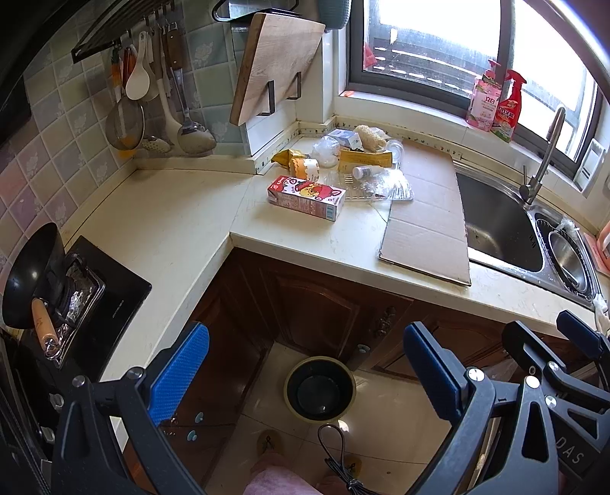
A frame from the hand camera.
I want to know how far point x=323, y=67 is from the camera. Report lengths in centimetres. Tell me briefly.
Close to 48.3 cm.
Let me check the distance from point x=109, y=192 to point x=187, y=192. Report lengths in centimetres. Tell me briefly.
Approximately 36.8 cm.
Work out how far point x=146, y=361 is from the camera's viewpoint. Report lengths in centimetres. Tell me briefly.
About 26.1 cm from the camera.
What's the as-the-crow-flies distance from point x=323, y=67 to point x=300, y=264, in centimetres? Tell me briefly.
It's about 53.7 cm.
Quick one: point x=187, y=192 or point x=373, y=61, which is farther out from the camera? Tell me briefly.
I think point x=373, y=61.
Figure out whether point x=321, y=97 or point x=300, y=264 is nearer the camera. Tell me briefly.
Going with point x=300, y=264.
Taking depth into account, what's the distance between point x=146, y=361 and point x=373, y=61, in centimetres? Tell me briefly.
Around 102.9 cm, point to point.
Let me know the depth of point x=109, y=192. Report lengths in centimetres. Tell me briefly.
I'd estimate 55.2 cm.
